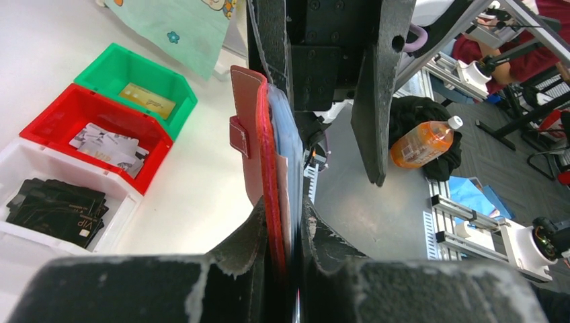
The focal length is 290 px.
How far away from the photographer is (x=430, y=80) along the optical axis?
124.1 cm

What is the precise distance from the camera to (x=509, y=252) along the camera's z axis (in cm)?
84.8

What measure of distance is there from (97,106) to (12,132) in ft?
0.44

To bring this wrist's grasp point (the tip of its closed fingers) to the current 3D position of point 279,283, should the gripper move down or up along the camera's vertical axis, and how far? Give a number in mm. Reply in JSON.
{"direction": "down", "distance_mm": 19}

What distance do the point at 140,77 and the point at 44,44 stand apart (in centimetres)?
19.0

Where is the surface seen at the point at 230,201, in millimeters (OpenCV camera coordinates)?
(-117, 78, 580)

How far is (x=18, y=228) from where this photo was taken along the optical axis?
36.1cm

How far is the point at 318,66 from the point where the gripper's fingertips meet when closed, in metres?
0.10

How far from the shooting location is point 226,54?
0.76 meters

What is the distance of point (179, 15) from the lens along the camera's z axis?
0.55 meters

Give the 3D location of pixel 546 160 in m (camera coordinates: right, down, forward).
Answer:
(3.242, -0.025, 3.639)

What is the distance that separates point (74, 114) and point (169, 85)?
176 millimetres

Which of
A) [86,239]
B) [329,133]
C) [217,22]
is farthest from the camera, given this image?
[329,133]

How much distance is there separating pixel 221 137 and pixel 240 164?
0.244 ft

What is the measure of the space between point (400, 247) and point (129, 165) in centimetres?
62.8

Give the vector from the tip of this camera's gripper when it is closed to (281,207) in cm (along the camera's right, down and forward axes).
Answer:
(0.0, -0.5, -6.1)

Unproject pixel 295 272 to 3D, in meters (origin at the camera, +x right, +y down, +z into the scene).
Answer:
(0.002, 0.035, 0.094)

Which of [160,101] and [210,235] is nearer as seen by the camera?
[210,235]

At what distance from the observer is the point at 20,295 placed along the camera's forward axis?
0.39m

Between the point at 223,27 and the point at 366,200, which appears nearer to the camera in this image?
the point at 223,27

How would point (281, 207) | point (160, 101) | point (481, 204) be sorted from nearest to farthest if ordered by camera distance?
point (281, 207), point (160, 101), point (481, 204)

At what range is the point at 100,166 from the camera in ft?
1.42

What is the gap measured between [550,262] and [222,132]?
974 millimetres

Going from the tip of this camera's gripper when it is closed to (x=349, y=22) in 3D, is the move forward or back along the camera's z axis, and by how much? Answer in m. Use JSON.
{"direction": "forward", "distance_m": 0.028}

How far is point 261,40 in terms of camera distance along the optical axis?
156 millimetres

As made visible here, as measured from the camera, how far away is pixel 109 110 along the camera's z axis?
1.646ft

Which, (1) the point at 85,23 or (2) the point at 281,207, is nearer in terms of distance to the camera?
(2) the point at 281,207
